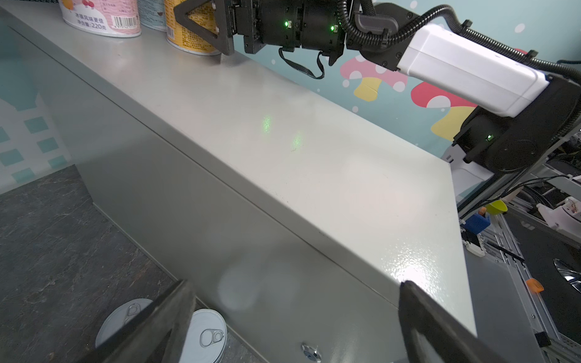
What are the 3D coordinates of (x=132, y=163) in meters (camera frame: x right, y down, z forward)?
(-0.186, -0.020, 0.248)

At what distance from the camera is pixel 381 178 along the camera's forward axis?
200mm

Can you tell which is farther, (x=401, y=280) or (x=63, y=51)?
(x=63, y=51)

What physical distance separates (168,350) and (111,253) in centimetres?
45.3

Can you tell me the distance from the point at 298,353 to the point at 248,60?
394 mm

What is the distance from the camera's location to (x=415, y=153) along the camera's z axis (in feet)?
0.847

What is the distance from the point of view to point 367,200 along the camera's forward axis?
0.561ft

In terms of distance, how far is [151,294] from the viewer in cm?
38.8

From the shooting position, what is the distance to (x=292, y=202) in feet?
0.485

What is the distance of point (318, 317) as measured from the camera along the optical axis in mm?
197

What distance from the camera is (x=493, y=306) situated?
565mm

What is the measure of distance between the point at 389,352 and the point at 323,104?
0.851ft

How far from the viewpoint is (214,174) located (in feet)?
0.559

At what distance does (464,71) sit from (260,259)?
31.7cm

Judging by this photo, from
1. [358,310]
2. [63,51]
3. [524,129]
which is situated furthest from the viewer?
[524,129]

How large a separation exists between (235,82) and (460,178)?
1.304 ft

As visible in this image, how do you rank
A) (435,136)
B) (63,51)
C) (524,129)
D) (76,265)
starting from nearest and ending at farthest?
1. (63,51)
2. (524,129)
3. (76,265)
4. (435,136)

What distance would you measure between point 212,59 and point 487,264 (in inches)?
36.67

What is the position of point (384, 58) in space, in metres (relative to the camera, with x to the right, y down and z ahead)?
(0.117, -0.143, 0.252)

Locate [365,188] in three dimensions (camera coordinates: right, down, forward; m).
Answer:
(0.066, 0.005, 0.182)

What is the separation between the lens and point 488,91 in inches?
10.19

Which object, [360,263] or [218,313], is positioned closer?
[360,263]

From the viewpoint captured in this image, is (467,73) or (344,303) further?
(467,73)
